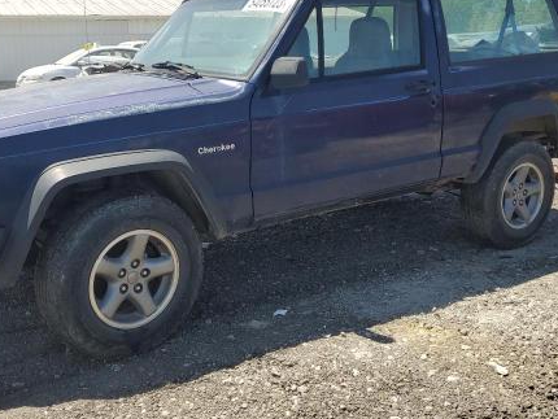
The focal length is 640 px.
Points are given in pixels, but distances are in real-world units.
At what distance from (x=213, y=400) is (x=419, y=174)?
223cm

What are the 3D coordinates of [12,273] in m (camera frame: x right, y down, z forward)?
(-1.31, 0.31, 3.13)

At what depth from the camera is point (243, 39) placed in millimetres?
4013

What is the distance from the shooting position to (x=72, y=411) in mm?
2986

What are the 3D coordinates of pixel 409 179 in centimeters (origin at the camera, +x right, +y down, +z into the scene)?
(89, -21, 446)

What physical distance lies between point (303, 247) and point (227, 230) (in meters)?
1.48

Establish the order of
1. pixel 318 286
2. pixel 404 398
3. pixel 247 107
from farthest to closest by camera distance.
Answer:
pixel 318 286 > pixel 247 107 > pixel 404 398

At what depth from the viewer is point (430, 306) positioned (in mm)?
4106

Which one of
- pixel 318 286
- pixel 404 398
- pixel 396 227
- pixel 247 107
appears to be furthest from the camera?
pixel 396 227

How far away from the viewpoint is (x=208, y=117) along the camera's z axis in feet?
11.6

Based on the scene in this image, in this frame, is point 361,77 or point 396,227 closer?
point 361,77

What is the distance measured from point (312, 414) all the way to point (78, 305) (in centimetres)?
127

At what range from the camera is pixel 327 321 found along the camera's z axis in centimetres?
388

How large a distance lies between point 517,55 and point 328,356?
2.92 meters

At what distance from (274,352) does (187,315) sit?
567 mm

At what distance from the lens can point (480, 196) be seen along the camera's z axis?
491cm

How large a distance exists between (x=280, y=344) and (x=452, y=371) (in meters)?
0.91

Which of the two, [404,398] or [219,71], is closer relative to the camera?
[404,398]

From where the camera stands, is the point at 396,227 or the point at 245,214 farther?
the point at 396,227

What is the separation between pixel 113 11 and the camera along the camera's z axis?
30083mm

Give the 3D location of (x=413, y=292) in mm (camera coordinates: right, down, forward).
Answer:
(883, 545, 4319)

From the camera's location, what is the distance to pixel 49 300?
322 centimetres

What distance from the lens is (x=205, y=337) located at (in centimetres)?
368
